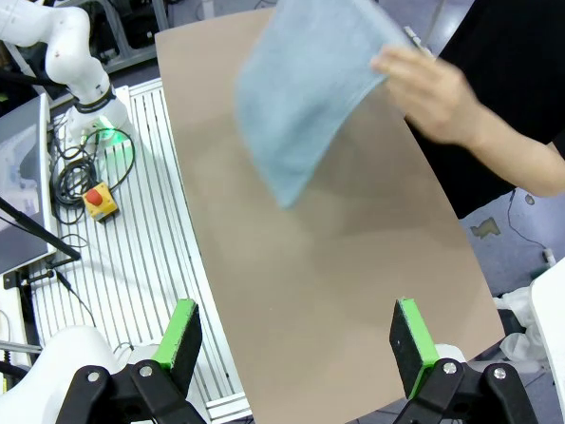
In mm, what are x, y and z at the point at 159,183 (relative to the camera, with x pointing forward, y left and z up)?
(926, 347, 82)

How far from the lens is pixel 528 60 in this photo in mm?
494

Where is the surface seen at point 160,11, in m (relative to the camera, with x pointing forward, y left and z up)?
(1.702, 0.723, 1.181)

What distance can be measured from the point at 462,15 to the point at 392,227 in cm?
307.6

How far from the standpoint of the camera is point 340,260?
71.9 centimetres

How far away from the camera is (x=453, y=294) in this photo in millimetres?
700

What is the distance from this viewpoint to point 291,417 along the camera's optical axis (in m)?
0.59

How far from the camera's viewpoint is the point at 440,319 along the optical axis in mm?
675

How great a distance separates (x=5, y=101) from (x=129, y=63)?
2.927 feet

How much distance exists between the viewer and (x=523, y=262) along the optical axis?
167.1 cm

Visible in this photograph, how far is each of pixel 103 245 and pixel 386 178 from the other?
0.76 m

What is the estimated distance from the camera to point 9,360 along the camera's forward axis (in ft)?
2.09

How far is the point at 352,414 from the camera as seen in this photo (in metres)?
0.59

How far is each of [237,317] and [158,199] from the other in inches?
16.90

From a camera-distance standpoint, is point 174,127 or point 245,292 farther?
point 174,127

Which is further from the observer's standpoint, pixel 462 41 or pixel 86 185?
pixel 86 185

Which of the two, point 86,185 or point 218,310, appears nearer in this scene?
point 218,310
